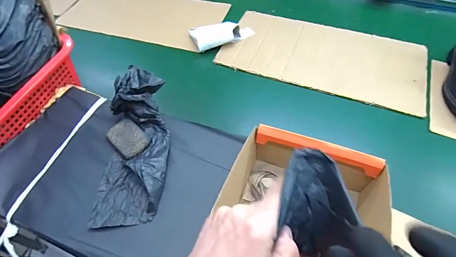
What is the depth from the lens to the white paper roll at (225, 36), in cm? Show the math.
Edges: (195, 44), (250, 28)
Actual span parallel to the image plane ≈ 16.4 cm
Span in the image = √((250 - 195)² + (44 - 28)²) = 57 px
Focal length ≈ 280 px
Distance from the camera = focal length · actual span / span in the image = 280 · 16.4 / 57 = 80.6 cm
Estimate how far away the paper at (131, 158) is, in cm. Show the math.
Edges: (144, 69), (114, 227)
Actual span parallel to the image plane ≈ 25.6 cm
Span in the image = √((144 - 114)² + (227 - 69)²) = 161 px
Distance from the camera = focal length · actual span / span in the image = 280 · 25.6 / 161 = 44.5 cm
